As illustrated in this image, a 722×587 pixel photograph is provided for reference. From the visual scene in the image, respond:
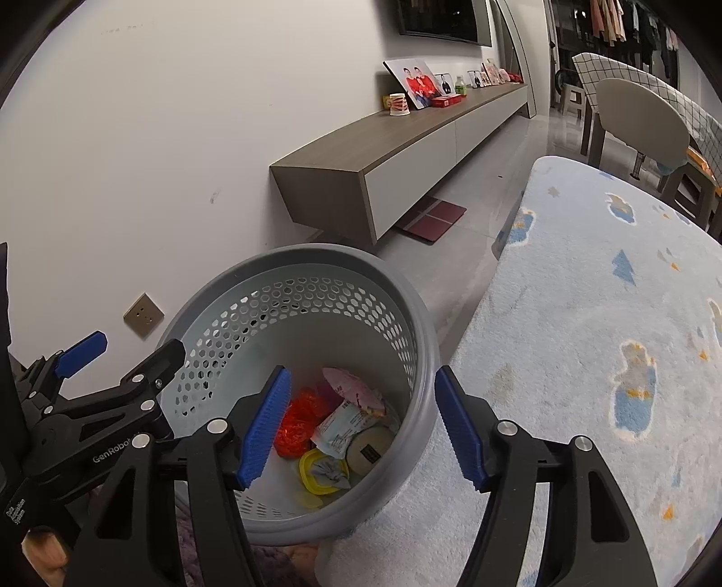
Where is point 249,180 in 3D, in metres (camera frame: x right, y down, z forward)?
(-0.304, -0.344, 0.648)

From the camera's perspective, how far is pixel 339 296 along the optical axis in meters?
0.30

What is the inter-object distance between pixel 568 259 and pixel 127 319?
83.0 cm

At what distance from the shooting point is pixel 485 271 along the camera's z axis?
31.81 inches

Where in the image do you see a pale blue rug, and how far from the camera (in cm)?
(587,361), 15.8 cm

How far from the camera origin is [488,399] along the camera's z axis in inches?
6.42

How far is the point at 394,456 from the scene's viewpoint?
13.3cm

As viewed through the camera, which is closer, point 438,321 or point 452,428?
point 452,428

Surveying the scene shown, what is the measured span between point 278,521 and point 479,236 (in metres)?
0.99

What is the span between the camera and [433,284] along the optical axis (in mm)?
812

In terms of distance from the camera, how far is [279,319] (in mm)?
331

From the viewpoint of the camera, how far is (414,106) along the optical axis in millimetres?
835

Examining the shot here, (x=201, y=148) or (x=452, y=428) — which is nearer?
(x=452, y=428)

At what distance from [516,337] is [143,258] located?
71.6 cm

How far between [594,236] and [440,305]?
540mm

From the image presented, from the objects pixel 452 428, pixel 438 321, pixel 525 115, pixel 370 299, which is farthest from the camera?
pixel 525 115

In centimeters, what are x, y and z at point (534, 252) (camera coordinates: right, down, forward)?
(17.1, -5.6, 23.3)

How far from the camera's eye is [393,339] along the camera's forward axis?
265 mm
